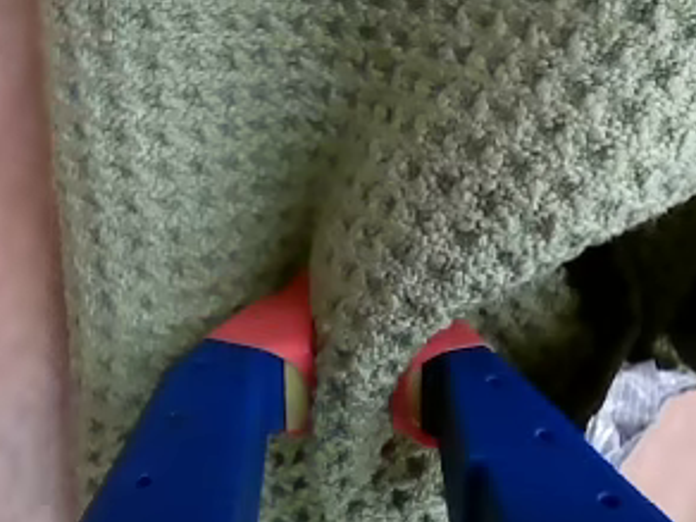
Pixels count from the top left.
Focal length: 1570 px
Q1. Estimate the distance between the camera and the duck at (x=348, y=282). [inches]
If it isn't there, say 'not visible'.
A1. not visible

Q2. What's the z-distance of the surface at (x=392, y=106) from the camera? [inches]
A2. 7 inches

Q3. checking depth order, the surface at (x=67, y=56) or the surface at (x=5, y=218) nearer the camera?
A3. the surface at (x=67, y=56)

